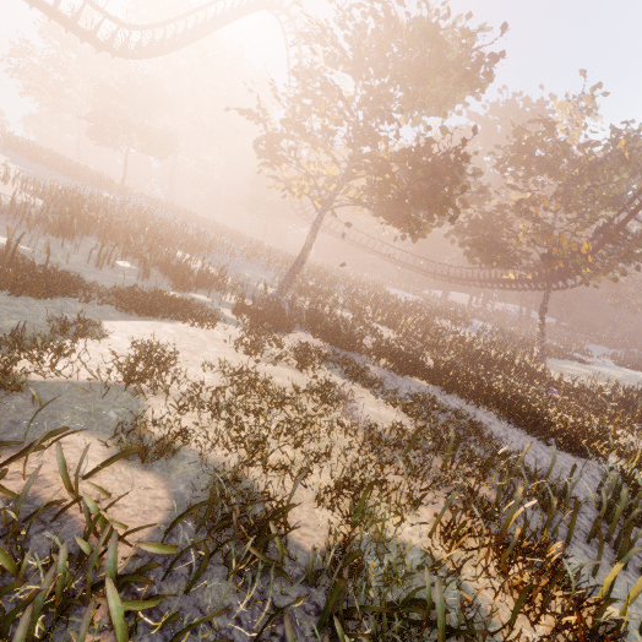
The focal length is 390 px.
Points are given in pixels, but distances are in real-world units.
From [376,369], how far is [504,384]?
9.16 m

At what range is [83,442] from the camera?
5546mm

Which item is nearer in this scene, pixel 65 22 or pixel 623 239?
pixel 65 22

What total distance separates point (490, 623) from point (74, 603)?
14.3ft

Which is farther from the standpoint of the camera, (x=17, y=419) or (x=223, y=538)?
(x=17, y=419)

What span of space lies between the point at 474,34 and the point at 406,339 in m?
15.0

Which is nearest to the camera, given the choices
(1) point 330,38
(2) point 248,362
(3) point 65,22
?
(2) point 248,362

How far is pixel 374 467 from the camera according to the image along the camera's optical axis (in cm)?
717

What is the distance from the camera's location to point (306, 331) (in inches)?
637

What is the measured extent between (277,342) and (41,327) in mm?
6235

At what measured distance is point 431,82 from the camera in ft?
55.1

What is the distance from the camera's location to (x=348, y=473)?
6.61 m

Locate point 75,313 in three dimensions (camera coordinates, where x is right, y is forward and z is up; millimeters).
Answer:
(-6200, 9978, 201)

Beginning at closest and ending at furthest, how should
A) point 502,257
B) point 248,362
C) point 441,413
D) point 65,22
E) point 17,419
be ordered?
point 17,419, point 248,362, point 441,413, point 65,22, point 502,257

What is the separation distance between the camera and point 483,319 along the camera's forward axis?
59.0 m

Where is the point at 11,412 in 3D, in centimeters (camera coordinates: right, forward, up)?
(-441, 567, -130)

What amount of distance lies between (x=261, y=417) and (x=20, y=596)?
456cm

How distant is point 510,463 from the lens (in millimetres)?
9647

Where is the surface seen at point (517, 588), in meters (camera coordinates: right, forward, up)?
(2.47, 4.97, -3.36)

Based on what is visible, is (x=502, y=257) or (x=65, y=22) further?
(x=502, y=257)

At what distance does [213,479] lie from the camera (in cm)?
546

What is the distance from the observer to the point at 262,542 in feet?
14.5

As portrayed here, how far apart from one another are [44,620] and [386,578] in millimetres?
3230
